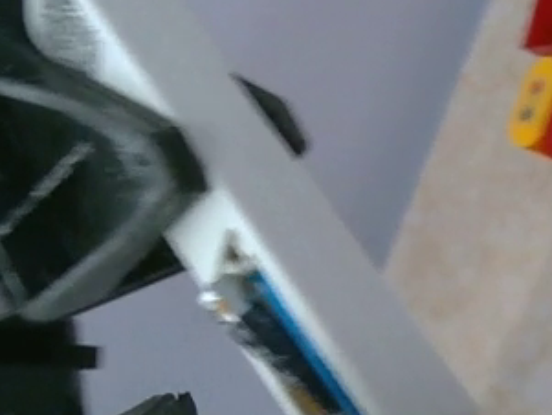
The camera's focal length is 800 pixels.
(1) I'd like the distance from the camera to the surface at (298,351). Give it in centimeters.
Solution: 16.1
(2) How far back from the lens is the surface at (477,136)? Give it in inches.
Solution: 24.7
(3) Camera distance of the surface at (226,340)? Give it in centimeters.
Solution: 76.0
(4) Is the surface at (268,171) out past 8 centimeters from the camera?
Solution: yes
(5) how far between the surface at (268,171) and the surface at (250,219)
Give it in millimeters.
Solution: 12
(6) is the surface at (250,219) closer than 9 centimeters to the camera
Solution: no
